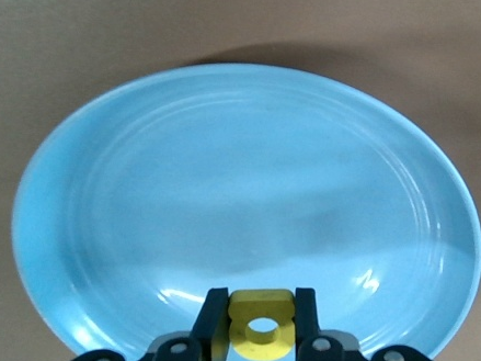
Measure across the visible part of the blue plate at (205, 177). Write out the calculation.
Actual span: about 17.9 cm
Opposite edges: (14, 216), (474, 207)
Span in the image = sqrt((474 - 14)^2 + (216 - 207)^2) = 460 px
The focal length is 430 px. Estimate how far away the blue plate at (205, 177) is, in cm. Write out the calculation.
Depth = focal length * actual span / span in the image = 430 * 17.9 / 460 = 16.7 cm
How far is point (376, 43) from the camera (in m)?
0.157
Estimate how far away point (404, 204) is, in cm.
18.4
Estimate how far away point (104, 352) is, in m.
0.113
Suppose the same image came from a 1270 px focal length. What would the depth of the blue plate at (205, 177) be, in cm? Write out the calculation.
Depth = focal length * actual span / span in the image = 1270 * 17.9 / 460 = 49.4 cm
